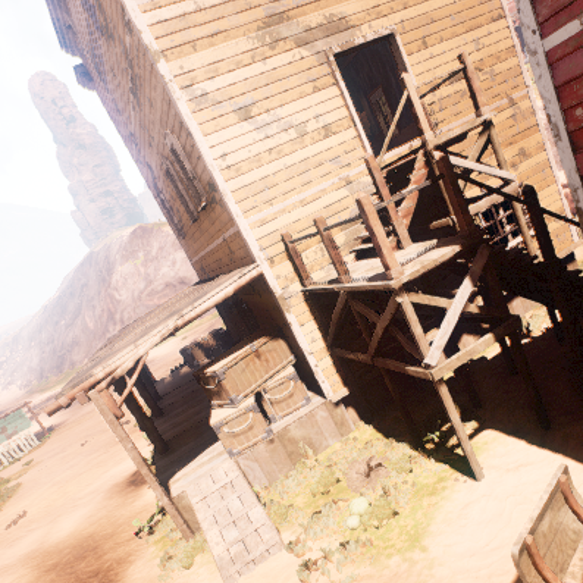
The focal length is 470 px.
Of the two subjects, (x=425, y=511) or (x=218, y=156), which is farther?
(x=218, y=156)

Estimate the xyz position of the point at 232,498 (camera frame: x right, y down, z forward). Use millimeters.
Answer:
(-1088, 3909, 8558)

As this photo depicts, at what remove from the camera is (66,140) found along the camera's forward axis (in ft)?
285

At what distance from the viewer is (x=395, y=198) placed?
623 centimetres

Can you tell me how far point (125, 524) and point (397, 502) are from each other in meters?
7.48

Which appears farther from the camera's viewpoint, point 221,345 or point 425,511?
point 221,345

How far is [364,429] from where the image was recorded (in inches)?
392

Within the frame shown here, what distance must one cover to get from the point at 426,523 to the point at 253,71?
8.61 m

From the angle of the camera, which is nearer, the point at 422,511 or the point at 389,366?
the point at 422,511

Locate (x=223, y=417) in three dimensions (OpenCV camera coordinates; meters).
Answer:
(-1.32, 2.57, 9.36)

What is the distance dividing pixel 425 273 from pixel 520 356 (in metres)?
2.11

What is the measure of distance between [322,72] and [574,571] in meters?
9.54

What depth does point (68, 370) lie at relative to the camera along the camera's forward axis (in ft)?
206

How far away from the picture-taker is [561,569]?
3.55 metres

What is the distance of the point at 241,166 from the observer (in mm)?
9575

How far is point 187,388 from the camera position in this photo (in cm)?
1773

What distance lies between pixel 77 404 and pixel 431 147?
110ft

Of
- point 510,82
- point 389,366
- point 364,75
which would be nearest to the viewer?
point 389,366

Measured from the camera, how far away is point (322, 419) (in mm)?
9912

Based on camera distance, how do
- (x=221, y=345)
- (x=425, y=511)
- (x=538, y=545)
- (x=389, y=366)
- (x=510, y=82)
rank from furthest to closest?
(x=221, y=345) → (x=510, y=82) → (x=389, y=366) → (x=425, y=511) → (x=538, y=545)

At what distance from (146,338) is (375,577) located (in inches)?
226

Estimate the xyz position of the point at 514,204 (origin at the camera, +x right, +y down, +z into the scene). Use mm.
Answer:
(4415, -1674, 9114)

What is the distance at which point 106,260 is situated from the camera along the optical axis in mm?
69244
